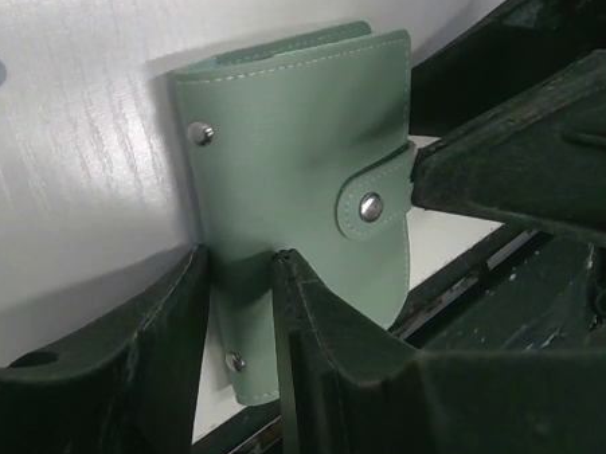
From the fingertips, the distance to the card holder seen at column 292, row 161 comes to 3.3 centimeters.
